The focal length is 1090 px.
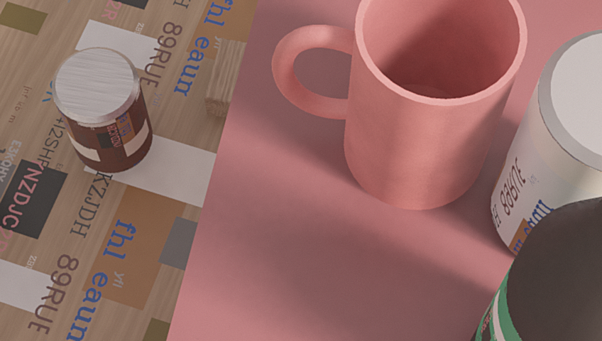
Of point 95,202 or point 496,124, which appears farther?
point 95,202

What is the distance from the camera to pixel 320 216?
1.766ft

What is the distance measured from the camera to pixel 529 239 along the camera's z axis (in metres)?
0.382

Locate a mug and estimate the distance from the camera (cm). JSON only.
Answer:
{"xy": [424, 60], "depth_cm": 54.2}

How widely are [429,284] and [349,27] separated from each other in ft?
0.487

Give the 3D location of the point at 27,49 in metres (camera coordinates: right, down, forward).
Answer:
(-0.267, -0.118, 1.063)

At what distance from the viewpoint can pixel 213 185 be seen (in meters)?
0.545

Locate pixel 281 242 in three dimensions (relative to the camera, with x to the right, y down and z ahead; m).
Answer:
(-0.010, 0.035, 0.532)

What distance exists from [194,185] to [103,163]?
0.281 feet

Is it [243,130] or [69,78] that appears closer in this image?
[243,130]

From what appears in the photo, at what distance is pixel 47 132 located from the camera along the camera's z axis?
40.40 inches

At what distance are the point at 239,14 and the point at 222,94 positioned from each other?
0.376 feet

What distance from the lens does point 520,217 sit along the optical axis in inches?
19.49

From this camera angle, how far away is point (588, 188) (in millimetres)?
436

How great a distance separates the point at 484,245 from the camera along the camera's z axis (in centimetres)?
53.3

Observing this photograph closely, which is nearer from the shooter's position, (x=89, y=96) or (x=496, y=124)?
(x=496, y=124)

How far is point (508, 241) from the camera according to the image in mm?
523

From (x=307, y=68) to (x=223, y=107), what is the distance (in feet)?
1.470
